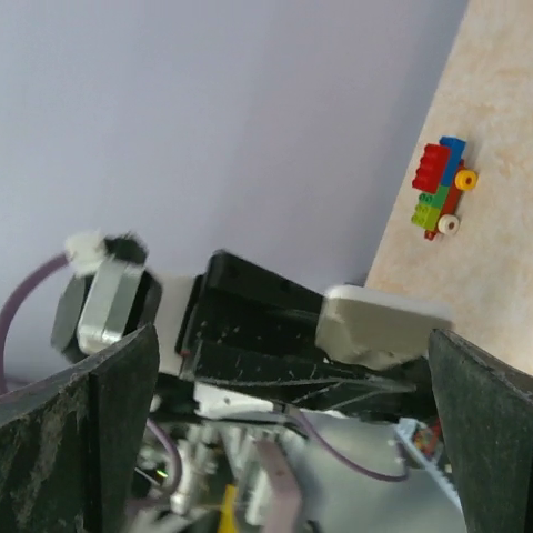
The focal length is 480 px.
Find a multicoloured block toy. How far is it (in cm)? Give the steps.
Pixel: (444, 178)
Opposite edges: (425, 237), (459, 140)
Size in the image = sqrt((459 - 425)^2 + (237 - 140)^2) = 103 px
Real size: about 13.9 cm
Distance = focal length * real size / size in the image = 480 * 13.9 / 103 = 64.8 cm
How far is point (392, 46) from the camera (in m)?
0.785
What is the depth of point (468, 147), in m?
0.682
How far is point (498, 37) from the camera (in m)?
0.671
